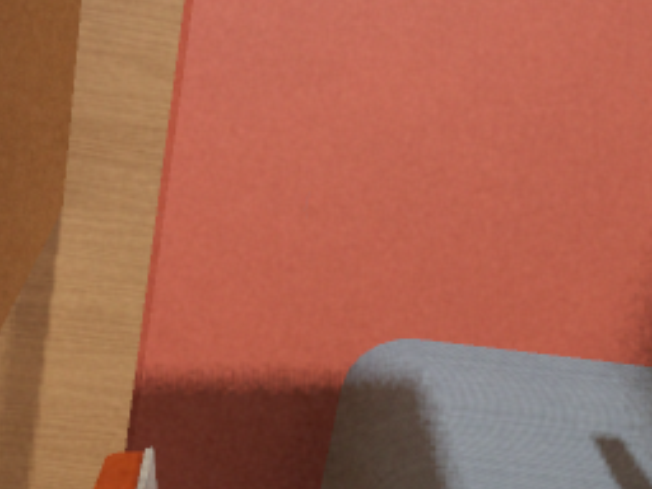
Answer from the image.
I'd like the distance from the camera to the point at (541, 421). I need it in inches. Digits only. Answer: 7.8
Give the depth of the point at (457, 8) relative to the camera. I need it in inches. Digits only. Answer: 7.3
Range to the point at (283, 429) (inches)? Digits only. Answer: 9.0
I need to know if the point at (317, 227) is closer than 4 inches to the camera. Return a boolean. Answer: False
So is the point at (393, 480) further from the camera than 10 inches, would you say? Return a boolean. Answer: False
